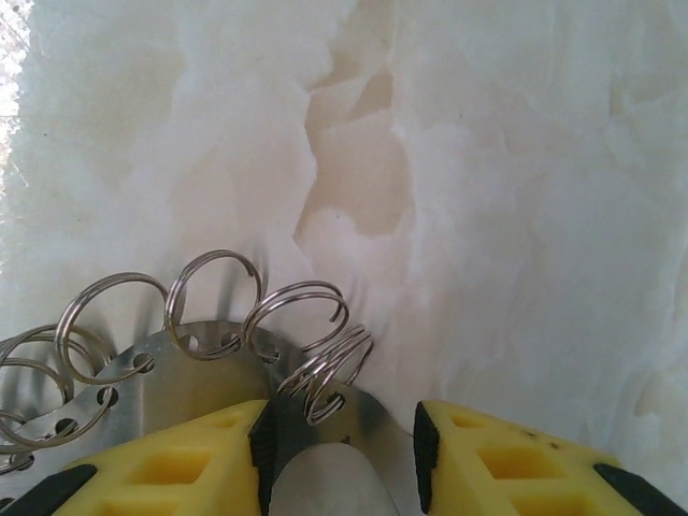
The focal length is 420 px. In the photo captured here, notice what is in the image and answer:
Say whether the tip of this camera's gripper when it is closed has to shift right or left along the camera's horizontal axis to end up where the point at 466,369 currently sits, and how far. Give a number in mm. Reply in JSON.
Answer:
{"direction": "right", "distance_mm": 31}

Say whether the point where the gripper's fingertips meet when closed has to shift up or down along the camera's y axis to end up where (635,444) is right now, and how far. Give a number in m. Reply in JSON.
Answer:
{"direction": "down", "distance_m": 0.018}

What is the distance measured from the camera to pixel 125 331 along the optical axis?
90mm

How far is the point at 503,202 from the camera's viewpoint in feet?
0.36

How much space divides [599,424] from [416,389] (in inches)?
2.28

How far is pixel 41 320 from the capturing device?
3.41 inches

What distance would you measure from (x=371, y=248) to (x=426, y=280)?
0.02 m

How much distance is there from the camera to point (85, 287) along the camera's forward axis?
8.8 centimetres

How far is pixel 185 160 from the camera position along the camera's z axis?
92 mm

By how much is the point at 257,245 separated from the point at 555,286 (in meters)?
0.08

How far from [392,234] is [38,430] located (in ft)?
0.29

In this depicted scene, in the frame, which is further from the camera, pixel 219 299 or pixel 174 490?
pixel 219 299

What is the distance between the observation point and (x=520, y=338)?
113 mm

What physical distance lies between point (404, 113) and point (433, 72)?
0.01 m

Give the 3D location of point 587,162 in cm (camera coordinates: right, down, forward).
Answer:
(6.7, -2.8, 11.6)

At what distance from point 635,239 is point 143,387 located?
13.5 cm

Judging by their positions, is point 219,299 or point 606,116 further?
point 606,116

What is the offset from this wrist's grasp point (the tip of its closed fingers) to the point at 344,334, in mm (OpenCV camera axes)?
(-1, -18, 8)

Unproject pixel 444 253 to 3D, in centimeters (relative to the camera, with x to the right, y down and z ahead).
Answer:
(2.5, -0.2, 10.7)

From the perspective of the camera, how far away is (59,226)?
87mm

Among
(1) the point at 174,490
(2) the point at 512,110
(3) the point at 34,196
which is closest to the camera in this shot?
(1) the point at 174,490

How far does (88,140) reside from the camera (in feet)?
0.29

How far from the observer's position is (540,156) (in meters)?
0.11

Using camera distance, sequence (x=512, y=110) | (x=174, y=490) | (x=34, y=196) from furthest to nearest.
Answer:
(x=512, y=110)
(x=34, y=196)
(x=174, y=490)

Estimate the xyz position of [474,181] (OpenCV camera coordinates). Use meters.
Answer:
(0.033, -0.021, 0.108)

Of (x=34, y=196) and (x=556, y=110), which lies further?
(x=556, y=110)

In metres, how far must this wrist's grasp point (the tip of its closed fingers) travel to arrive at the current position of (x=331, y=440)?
0.01
